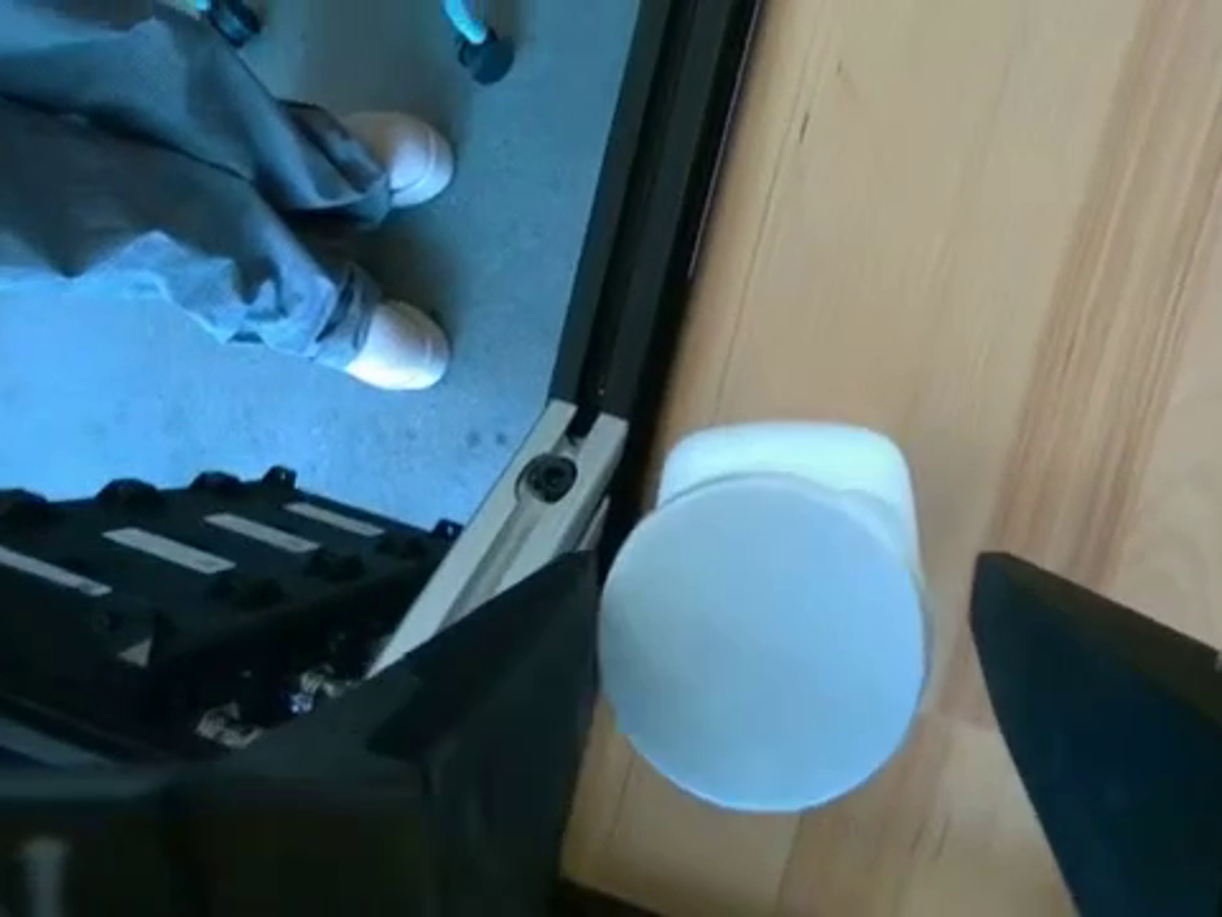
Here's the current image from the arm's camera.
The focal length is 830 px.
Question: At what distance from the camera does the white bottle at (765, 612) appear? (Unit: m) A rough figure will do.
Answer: 0.08 m

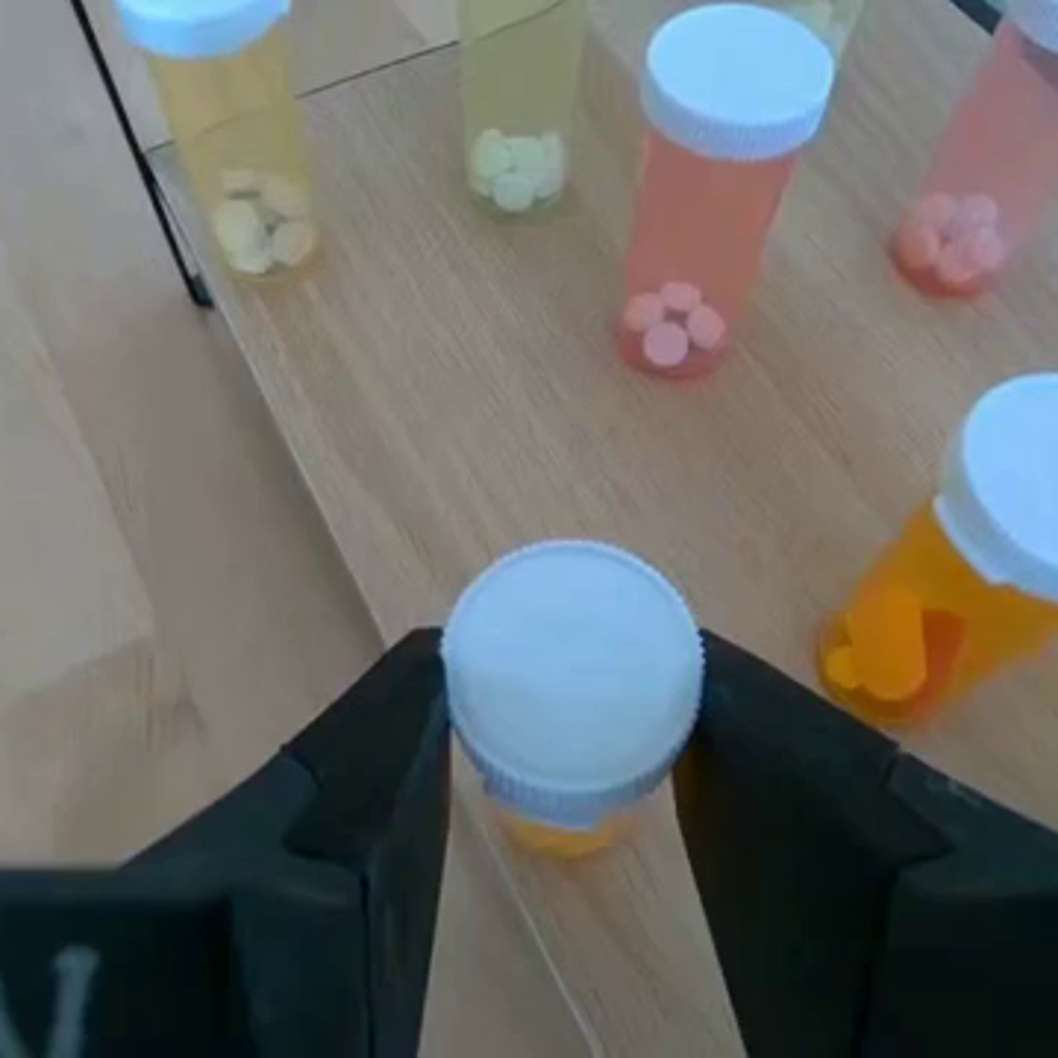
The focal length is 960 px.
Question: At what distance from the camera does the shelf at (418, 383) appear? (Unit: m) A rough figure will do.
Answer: 0.18 m

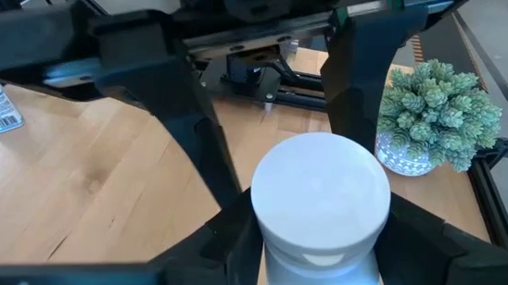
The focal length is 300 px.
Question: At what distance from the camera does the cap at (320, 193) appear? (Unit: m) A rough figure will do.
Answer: 0.08 m

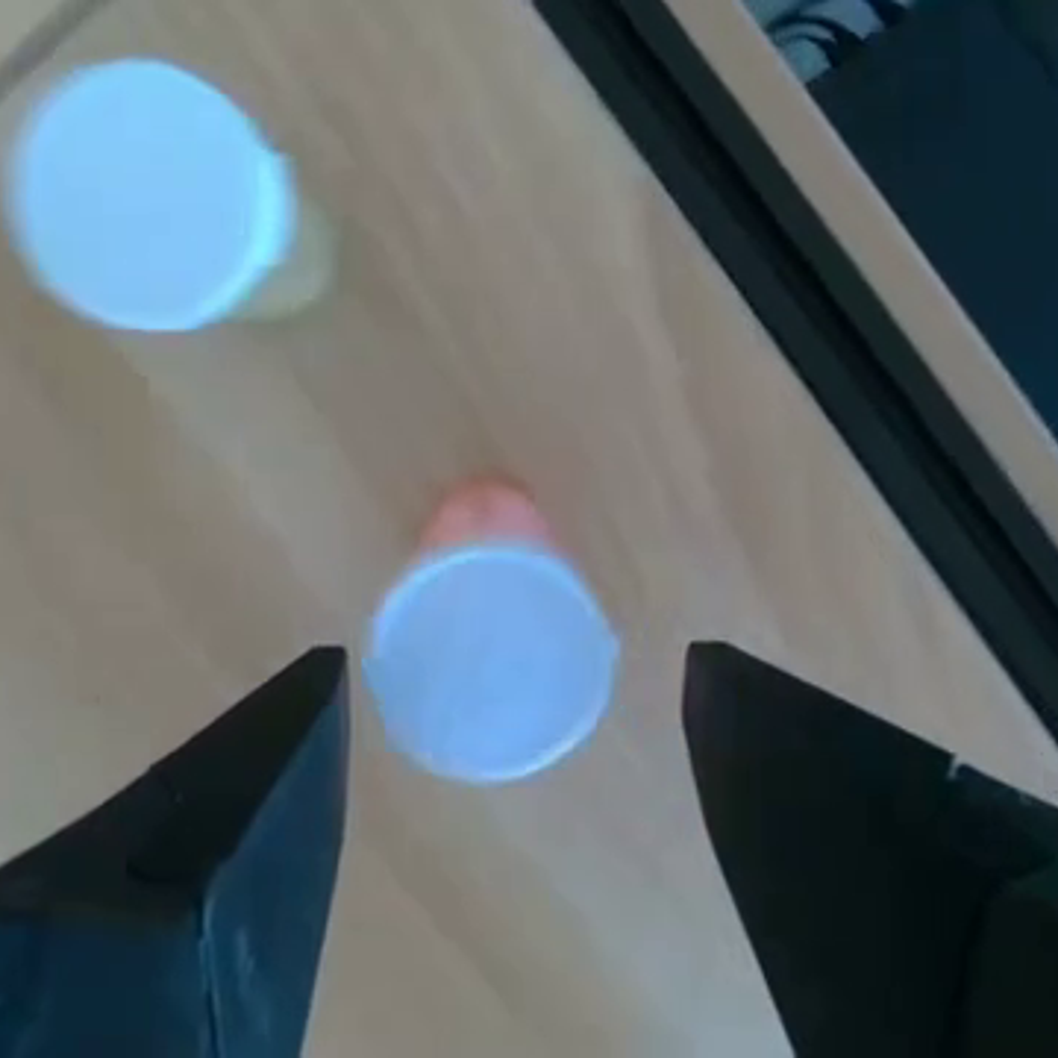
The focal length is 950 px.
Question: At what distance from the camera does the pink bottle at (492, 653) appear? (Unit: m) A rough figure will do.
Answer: 0.10 m

